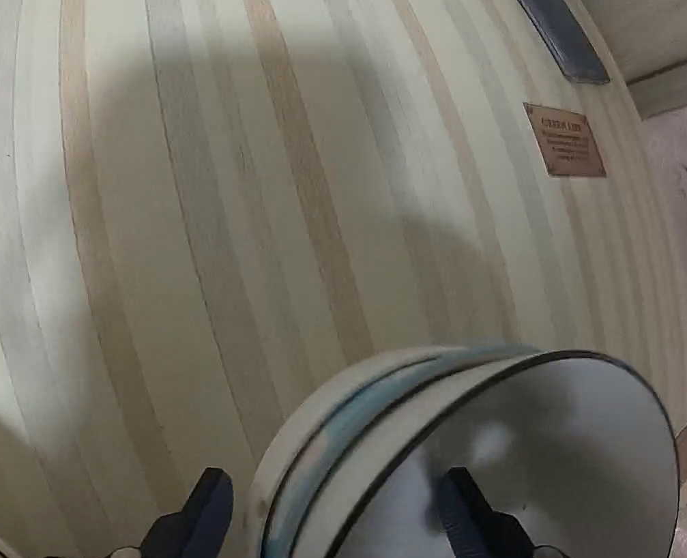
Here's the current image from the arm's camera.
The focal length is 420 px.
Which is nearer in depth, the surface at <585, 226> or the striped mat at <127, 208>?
striped mat at <127, 208>
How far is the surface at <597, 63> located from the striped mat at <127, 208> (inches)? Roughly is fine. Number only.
15
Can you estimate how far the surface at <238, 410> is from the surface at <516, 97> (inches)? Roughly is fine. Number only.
10
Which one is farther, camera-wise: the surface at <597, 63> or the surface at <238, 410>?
surface at <597, 63>
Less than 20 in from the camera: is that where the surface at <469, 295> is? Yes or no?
Yes.
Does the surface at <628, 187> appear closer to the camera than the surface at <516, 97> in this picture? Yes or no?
No.
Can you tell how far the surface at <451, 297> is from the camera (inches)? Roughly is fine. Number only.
8
